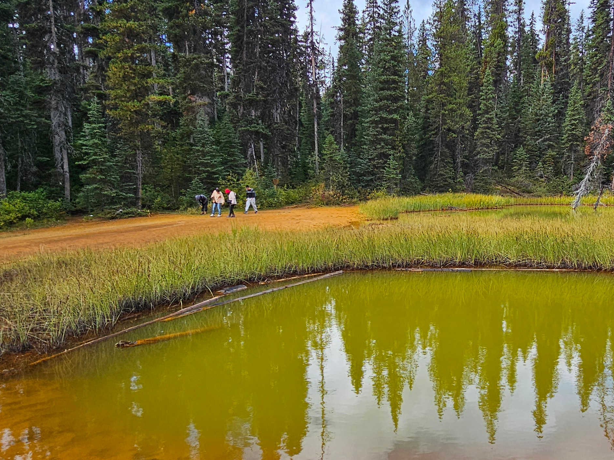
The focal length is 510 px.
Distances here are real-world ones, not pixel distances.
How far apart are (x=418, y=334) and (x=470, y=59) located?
46.9 m

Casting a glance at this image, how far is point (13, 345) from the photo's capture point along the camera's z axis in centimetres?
760

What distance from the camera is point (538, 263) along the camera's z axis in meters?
11.4

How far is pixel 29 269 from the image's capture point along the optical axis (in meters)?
10.2

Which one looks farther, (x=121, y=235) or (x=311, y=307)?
(x=121, y=235)

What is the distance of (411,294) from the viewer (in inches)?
397

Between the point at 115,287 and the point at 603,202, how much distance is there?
72.6ft

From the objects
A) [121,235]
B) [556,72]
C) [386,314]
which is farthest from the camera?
[556,72]

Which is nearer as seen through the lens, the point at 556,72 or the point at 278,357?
the point at 278,357

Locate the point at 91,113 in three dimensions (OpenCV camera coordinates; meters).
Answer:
(-8.56, -4.88, 25.15)

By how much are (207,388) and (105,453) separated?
4.88 ft

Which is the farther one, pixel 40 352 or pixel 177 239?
pixel 177 239

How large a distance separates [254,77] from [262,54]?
10.2ft

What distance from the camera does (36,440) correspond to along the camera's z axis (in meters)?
5.06

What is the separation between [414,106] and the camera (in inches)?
1673

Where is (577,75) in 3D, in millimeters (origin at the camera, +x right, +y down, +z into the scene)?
(26208, -15172, 44821)

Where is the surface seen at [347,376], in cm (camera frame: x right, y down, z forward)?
(54, 180, 615)

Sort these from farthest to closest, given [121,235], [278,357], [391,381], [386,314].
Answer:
[121,235]
[386,314]
[278,357]
[391,381]

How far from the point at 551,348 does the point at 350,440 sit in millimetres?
3408

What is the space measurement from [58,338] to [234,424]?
371cm

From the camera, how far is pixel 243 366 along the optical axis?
6.70 metres

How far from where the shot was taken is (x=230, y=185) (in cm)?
2747

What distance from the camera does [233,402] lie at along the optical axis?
5.63m
